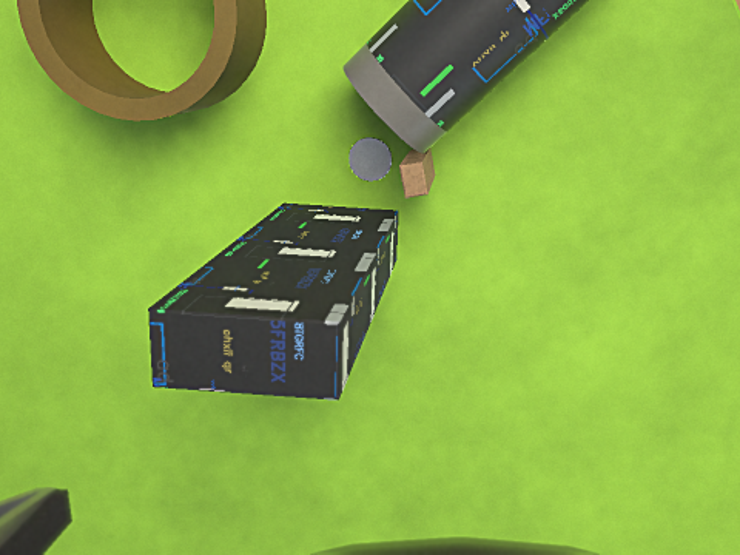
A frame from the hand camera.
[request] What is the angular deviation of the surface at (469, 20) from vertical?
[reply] 87°
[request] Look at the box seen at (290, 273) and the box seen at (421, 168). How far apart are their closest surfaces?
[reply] 1.9 cm
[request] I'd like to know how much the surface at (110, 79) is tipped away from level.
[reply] 90°
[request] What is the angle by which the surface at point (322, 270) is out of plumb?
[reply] 0°
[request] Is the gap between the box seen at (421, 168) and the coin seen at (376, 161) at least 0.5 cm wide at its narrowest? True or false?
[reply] true
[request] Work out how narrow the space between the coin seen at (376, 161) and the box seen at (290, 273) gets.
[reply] 1.4 cm
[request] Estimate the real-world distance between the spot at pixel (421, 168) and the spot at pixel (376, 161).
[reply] 6.0 cm
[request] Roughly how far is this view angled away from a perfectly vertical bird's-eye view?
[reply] 18°
